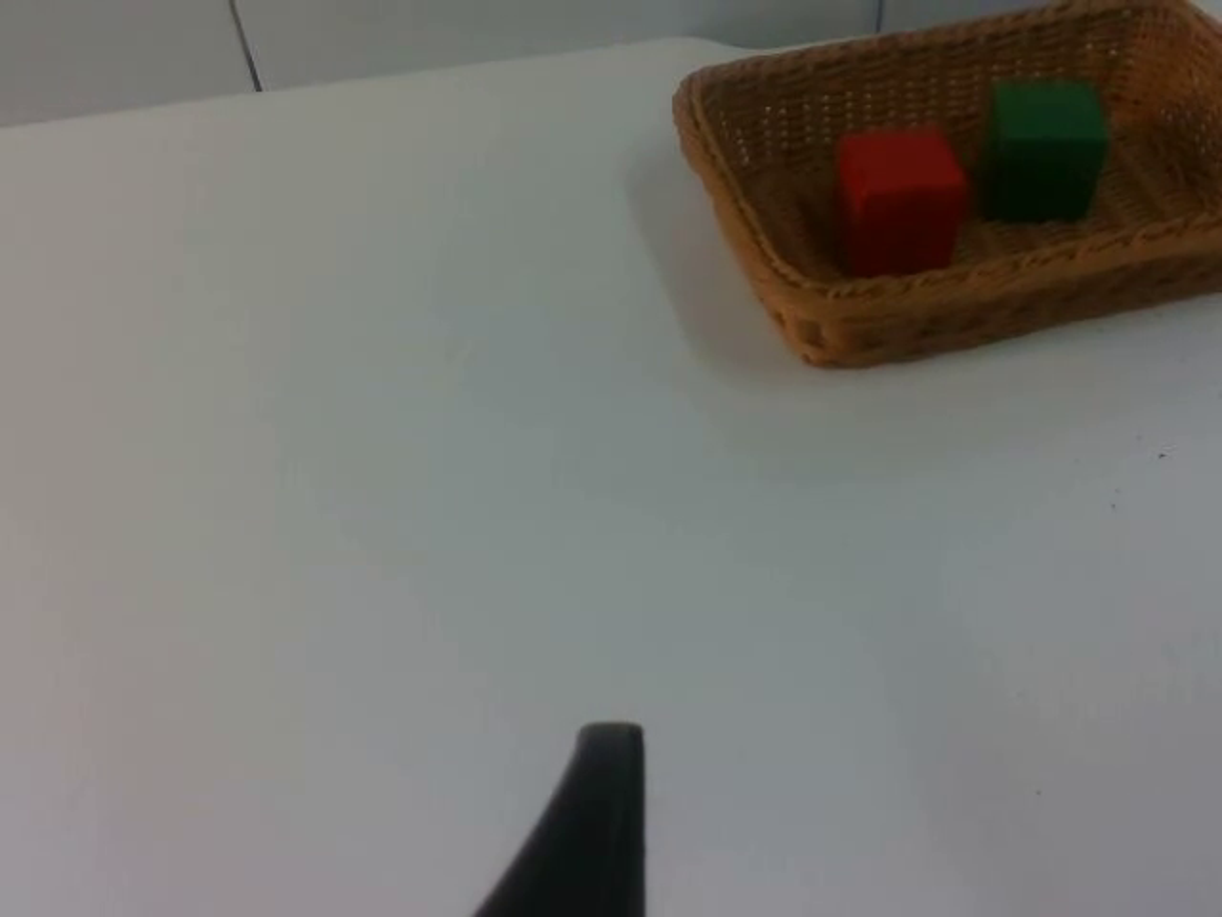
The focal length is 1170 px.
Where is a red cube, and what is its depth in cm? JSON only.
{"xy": [902, 197], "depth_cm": 53.8}
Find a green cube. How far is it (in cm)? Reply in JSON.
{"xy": [1041, 144], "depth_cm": 56.1}
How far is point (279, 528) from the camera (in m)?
0.504
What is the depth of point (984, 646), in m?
0.454
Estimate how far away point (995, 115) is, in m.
0.579
